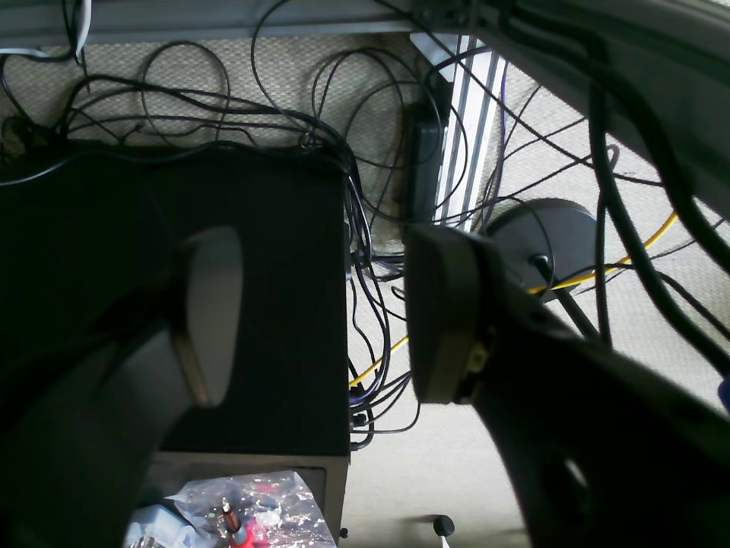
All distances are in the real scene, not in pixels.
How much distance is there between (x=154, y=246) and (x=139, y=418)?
1.286ft

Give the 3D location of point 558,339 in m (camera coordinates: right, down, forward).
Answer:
(0.032, 0.011, 0.072)

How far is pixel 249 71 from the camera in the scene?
1.927ft

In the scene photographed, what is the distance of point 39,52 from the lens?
21.37 inches

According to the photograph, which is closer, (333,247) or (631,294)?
(333,247)

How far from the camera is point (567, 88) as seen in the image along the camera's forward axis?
271 millimetres

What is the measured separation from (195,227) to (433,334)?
0.422 m

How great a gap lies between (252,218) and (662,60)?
0.386 meters

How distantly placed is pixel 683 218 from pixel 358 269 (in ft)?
1.624

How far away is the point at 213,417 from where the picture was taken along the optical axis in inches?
10.72

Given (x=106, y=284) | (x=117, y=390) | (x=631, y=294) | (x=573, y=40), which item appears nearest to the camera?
(x=117, y=390)

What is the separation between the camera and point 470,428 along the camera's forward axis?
106.9 centimetres

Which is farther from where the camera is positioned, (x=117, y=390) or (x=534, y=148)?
(x=534, y=148)

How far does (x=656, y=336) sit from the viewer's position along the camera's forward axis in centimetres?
88.7

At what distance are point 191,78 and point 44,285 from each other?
0.380m

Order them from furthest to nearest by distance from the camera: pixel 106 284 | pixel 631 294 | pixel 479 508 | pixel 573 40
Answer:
pixel 479 508, pixel 631 294, pixel 106 284, pixel 573 40

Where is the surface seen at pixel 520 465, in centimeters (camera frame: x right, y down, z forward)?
(2.9, 3.5, 7.8)

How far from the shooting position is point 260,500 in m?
0.282

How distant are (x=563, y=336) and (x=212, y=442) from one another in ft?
0.816

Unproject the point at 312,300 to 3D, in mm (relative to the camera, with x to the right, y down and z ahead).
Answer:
(-48, 24, 372)

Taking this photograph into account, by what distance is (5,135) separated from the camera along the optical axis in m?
0.614

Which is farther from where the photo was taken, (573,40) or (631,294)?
(631,294)

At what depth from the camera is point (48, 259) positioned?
38.7cm
